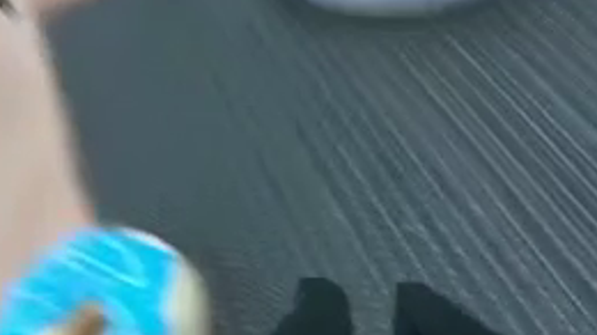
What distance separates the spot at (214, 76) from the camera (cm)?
36.1cm
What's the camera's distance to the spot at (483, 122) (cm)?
29.0cm
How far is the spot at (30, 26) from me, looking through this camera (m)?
0.447m
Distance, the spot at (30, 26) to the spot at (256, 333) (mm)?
273mm
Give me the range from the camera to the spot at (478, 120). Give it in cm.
29.2cm
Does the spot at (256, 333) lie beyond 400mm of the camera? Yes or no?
no
